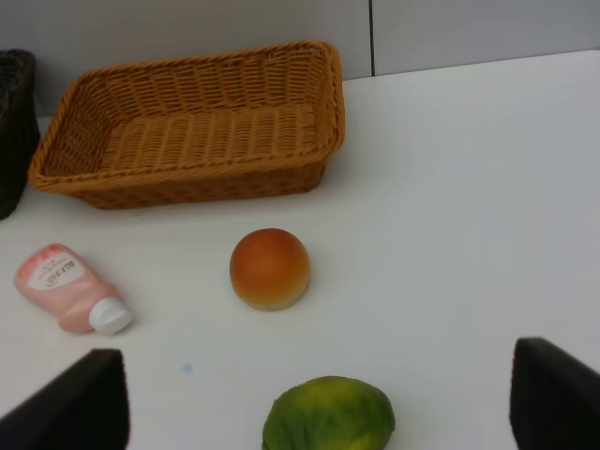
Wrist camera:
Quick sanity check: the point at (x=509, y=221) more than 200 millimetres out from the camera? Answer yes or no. Yes
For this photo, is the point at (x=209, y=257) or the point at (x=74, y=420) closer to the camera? point at (x=74, y=420)
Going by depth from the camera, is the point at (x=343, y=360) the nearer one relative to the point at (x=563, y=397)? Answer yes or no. No
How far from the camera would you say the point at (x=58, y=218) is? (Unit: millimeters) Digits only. 570
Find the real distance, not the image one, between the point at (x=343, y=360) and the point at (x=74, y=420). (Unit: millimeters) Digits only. 324
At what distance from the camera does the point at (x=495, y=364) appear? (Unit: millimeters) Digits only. 391
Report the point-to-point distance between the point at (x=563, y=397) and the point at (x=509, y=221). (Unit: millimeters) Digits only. 397
